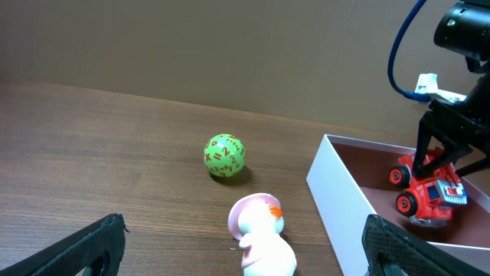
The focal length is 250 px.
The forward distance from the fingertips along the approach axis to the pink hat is 16 centimetres.
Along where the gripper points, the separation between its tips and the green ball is 24 centimetres.
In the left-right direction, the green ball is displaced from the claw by 3 centimetres to the left.
